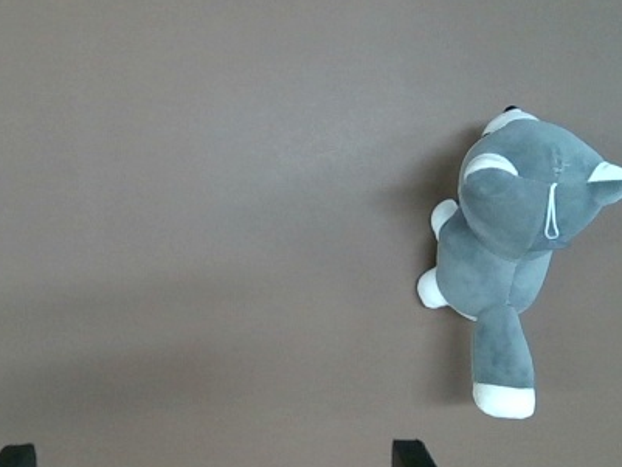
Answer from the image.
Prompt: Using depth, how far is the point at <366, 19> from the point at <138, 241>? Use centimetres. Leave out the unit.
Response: 32.6

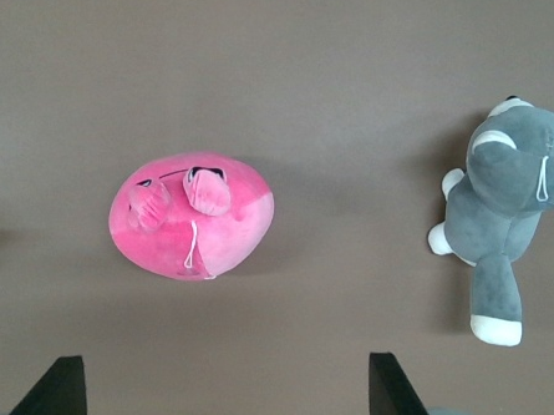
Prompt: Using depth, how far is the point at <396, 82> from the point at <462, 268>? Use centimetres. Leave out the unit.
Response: 25.9

